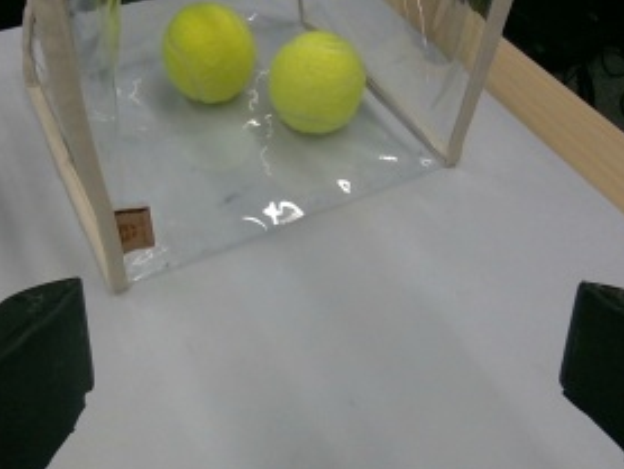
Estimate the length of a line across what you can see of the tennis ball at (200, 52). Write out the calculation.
Physical size ≈ 6.5 cm
Edge pixels: (162, 52), (254, 52)
Apparent size = 254 − 162 = 92 px
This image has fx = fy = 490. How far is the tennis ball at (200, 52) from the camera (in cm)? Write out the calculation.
Distance = focal length × physical size / apparent size = 490 × 6.5 / 92 = 34.6 cm
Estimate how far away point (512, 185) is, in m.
0.339
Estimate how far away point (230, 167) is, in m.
0.337
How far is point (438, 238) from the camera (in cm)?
31.1
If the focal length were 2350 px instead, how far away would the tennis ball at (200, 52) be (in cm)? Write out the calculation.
Distance = focal length × physical size / apparent size = 2350 × 6.5 / 92 = 166.0 cm
